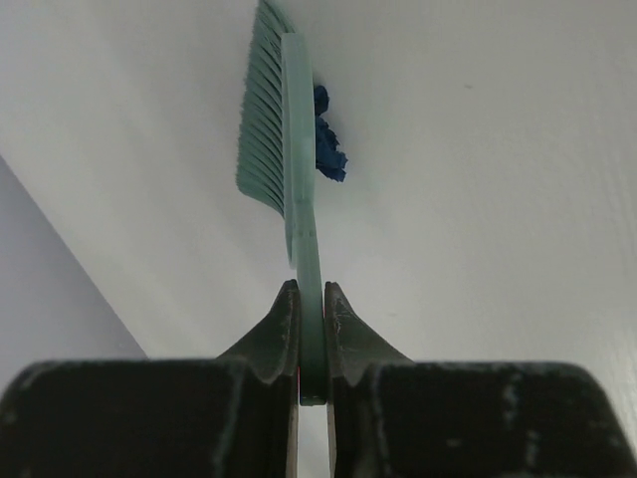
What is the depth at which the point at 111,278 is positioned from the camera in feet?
1.383

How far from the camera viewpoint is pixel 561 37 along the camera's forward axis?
15.6cm

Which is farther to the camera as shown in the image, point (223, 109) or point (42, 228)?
point (42, 228)

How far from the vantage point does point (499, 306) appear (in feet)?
0.744

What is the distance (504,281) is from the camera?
21.8 centimetres

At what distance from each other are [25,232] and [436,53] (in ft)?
1.561

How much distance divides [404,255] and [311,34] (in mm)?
135

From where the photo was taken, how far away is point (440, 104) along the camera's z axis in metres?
0.189

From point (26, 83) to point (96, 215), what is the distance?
0.123 m

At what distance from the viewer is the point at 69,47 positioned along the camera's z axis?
0.931 ft

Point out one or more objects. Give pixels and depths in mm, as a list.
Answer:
- white table (478,149): 191 mm
- pale green brush (269,120): 228 mm
- dark blue paper scraps (327,140): 219 mm

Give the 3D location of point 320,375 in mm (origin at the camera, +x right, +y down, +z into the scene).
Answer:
(0, 37, 106)

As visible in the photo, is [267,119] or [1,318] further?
[1,318]

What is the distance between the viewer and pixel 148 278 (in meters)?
0.385

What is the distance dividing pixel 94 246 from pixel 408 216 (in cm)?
34.1

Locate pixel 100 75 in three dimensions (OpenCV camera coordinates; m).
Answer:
(-0.163, -0.123, 0.283)

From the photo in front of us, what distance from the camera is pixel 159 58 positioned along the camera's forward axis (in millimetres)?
252

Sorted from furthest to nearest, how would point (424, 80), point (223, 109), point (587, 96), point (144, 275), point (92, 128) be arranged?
point (144, 275), point (92, 128), point (223, 109), point (424, 80), point (587, 96)
